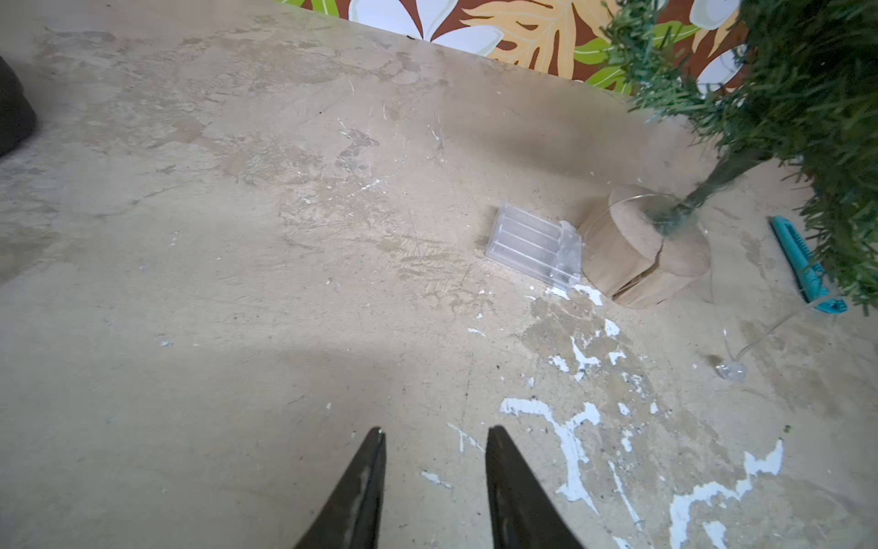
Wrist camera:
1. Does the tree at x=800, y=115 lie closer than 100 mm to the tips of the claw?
no
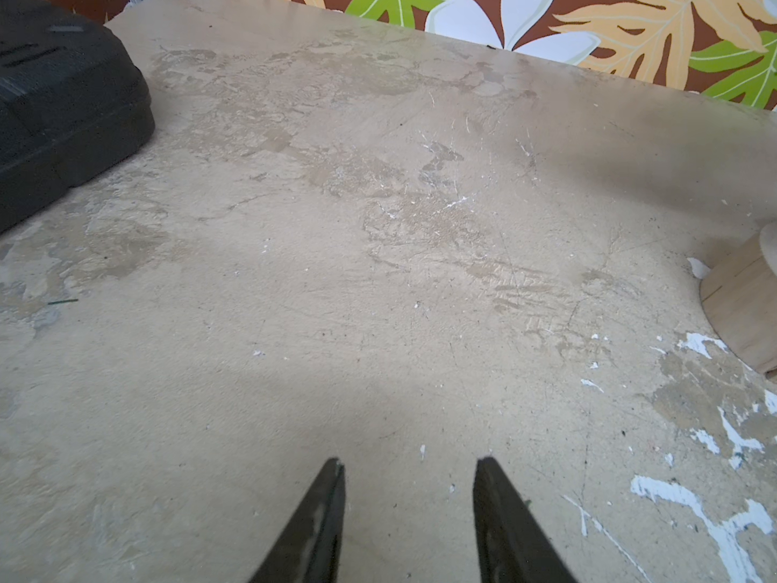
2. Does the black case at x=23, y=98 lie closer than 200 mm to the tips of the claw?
no
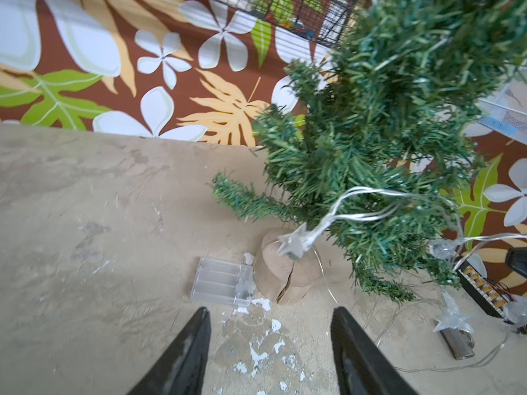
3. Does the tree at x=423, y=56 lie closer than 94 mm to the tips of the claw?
no
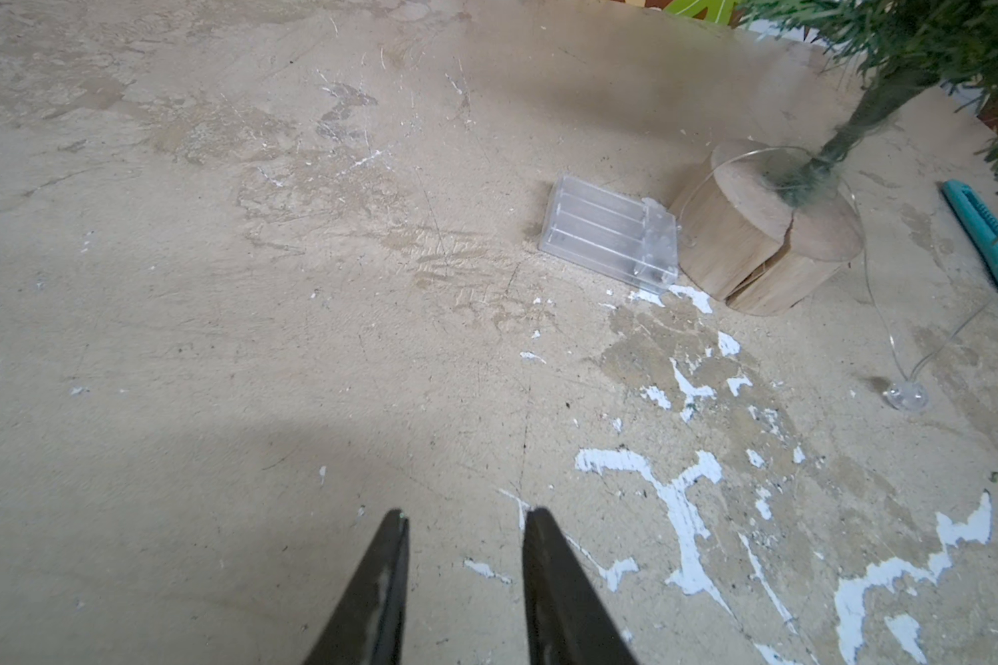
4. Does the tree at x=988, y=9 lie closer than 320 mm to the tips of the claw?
yes
